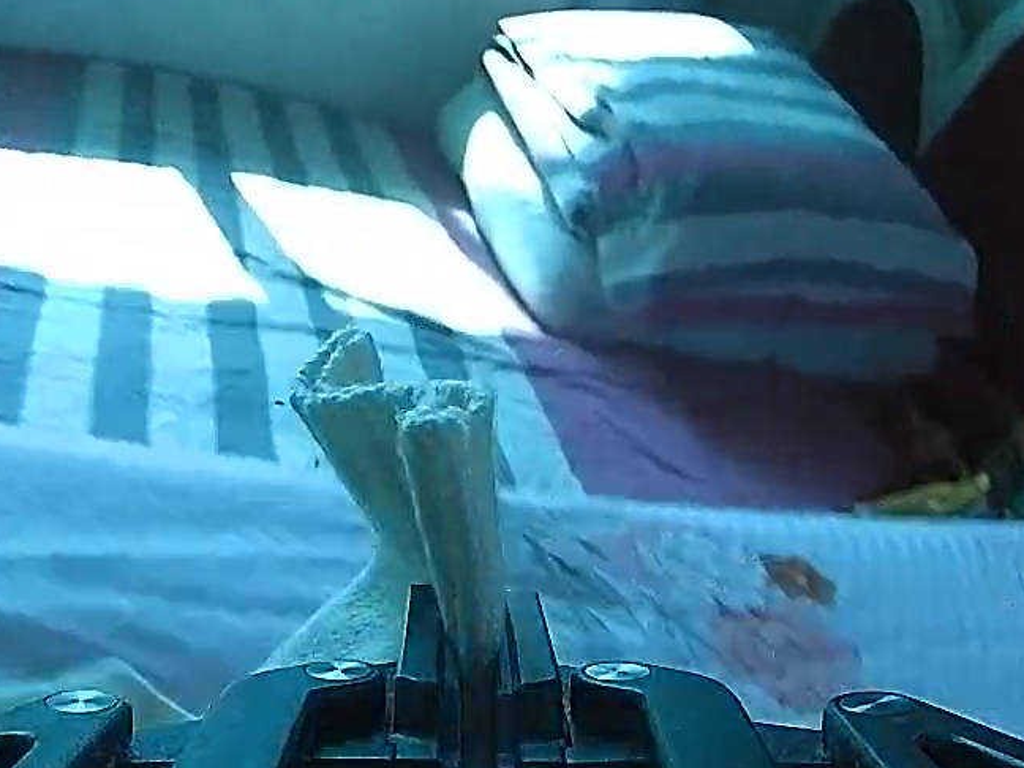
estimated depth of the striped pillow @ 749,222 - 1.21 m
object width the striped pillow @ 749,222 - 0.49 m
